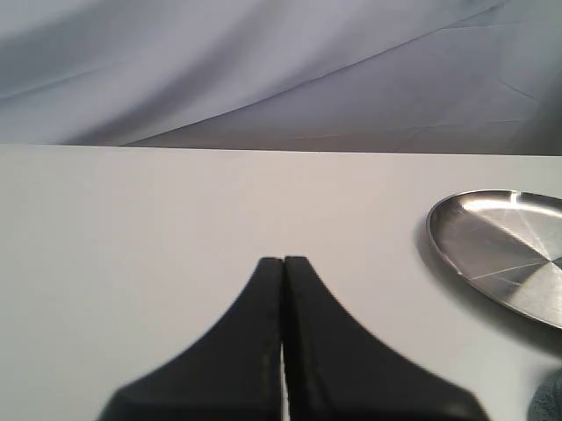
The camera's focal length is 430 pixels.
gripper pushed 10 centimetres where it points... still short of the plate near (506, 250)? yes
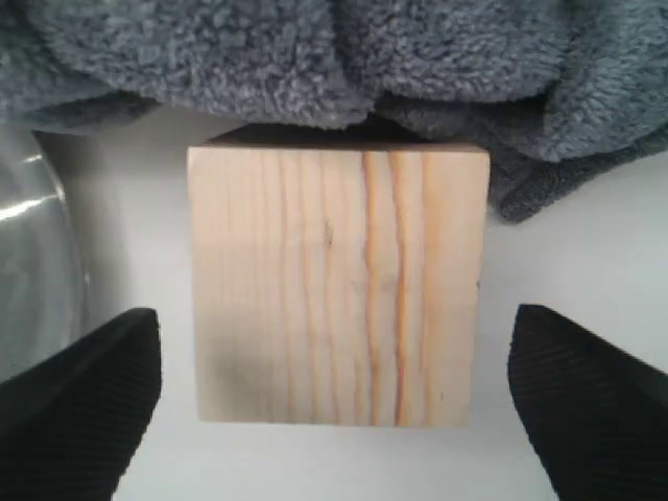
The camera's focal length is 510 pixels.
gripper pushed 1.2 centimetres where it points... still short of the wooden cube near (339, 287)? yes
